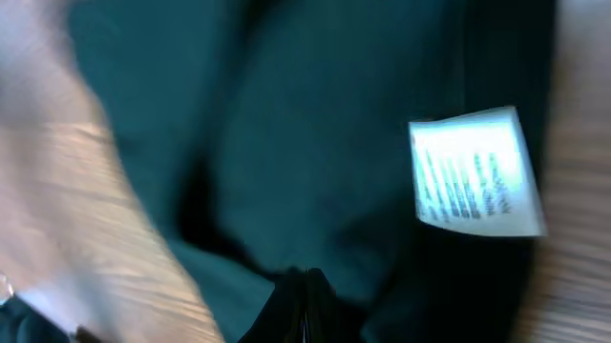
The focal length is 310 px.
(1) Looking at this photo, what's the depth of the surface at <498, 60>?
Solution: around 10.5 centimetres
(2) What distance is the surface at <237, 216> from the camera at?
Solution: around 20.7 centimetres
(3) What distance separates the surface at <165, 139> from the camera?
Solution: around 21.9 centimetres
